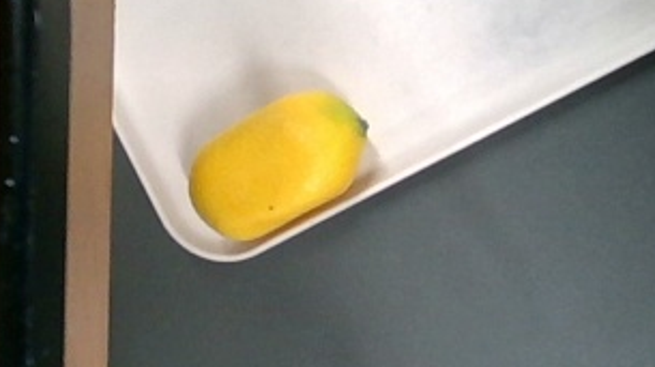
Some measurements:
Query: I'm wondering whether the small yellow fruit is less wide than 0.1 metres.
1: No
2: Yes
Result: 2
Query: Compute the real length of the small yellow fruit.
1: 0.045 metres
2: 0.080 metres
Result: 2
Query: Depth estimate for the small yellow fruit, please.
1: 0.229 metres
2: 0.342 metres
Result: 2
